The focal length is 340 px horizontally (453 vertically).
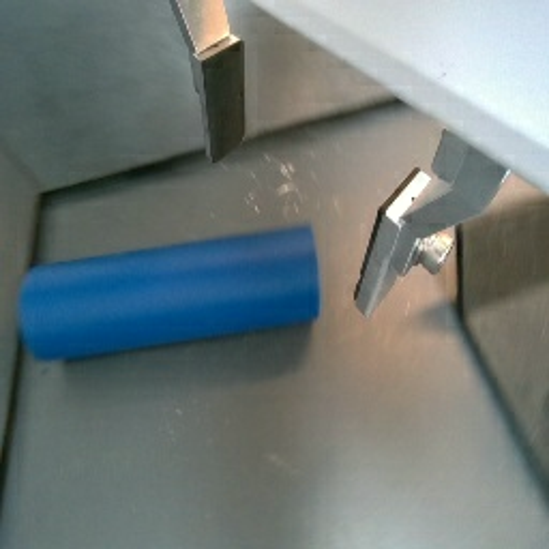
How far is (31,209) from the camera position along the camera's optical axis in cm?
23.0

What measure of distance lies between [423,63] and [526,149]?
2.2 centimetres

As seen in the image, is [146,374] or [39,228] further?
[39,228]

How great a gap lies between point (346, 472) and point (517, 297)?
125mm

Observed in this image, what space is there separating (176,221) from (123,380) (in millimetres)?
89

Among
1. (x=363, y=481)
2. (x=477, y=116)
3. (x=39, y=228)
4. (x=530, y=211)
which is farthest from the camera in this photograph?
(x=39, y=228)

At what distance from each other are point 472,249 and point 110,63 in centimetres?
25.1

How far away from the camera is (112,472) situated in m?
0.17

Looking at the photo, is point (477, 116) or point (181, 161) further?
point (181, 161)

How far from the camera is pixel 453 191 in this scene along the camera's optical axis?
0.09 m

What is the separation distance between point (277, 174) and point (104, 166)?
128 millimetres

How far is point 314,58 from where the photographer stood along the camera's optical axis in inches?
10.14

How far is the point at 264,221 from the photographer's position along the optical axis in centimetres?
23.2

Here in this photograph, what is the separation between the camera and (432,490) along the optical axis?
0.513ft

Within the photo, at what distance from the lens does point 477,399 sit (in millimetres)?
174

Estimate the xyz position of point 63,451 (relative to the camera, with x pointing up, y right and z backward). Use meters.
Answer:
(-0.067, -0.105, -0.170)

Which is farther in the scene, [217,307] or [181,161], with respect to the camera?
[181,161]

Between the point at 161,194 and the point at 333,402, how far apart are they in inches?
6.43

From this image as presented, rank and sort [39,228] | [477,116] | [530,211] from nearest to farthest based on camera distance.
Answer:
[477,116] → [530,211] → [39,228]

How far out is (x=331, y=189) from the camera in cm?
24.2

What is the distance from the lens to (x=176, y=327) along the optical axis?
6.73 inches

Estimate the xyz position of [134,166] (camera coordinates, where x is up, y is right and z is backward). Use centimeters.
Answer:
(6.2, -10.0, -25.0)

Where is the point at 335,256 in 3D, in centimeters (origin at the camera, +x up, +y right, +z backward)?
(1.0, 4.4, -21.7)
